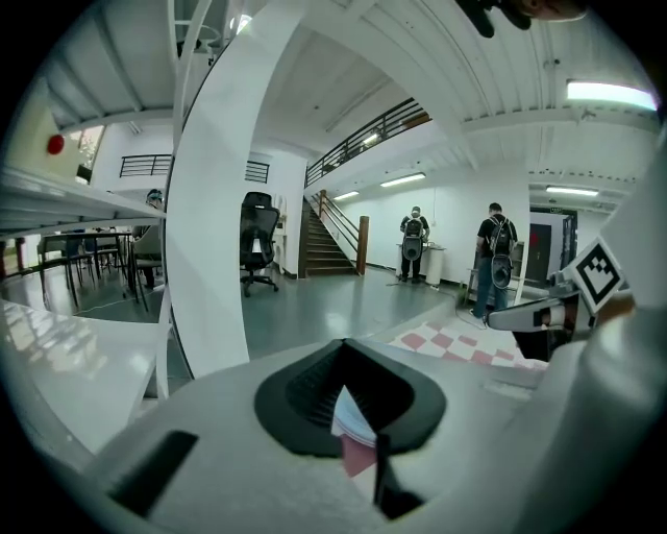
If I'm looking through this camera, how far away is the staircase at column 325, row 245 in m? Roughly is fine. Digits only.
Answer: 3.8
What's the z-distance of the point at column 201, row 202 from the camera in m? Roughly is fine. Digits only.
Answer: 0.3
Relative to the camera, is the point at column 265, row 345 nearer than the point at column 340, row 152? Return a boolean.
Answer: true
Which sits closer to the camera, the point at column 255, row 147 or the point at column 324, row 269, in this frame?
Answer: point at column 324, row 269
